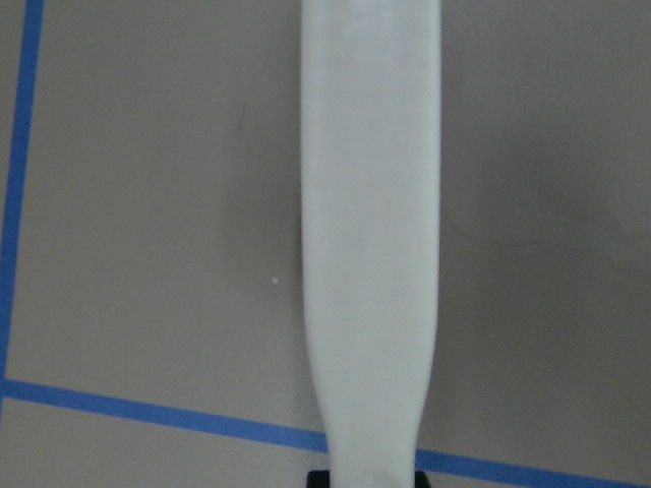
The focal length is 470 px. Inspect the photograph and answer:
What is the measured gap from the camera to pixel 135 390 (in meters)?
0.250

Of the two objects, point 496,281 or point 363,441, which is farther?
point 496,281

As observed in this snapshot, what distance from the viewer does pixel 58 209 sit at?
0.819 feet

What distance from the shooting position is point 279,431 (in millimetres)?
243

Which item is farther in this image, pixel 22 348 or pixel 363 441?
pixel 22 348

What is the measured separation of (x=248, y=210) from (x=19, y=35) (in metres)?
0.155

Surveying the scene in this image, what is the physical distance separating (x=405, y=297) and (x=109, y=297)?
0.188 m

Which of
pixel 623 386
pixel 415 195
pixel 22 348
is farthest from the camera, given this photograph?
pixel 22 348

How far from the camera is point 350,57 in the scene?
119mm

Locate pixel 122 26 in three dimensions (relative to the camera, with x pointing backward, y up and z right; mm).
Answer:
(-242, 111, -105)

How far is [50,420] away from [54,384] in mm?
20

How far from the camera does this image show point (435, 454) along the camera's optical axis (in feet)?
0.776

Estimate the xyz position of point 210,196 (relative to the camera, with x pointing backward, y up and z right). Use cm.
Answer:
(-24.2, 2.4, -6.0)

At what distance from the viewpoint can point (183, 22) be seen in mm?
240

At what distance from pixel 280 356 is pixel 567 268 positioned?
14.9 cm

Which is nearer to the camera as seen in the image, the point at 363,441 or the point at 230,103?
the point at 363,441

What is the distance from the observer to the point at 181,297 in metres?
0.246

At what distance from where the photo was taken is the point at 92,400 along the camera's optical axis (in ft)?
0.826

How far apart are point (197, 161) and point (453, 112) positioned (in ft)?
0.428

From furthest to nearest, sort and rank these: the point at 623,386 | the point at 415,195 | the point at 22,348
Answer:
the point at 22,348 → the point at 623,386 → the point at 415,195

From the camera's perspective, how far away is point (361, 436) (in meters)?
0.122

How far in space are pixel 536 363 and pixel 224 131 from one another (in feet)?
0.638

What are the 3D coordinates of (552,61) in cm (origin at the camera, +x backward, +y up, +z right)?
(-22.5, 8.7, 10.8)
